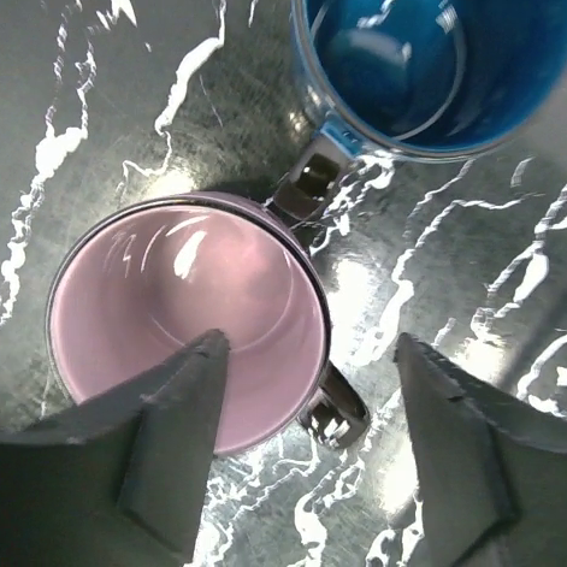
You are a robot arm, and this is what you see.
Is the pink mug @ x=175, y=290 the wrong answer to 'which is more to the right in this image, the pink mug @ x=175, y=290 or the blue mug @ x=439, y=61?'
yes
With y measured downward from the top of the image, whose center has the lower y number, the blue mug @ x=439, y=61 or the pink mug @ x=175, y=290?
the blue mug
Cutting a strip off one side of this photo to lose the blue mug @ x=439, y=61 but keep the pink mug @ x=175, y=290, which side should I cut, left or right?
right
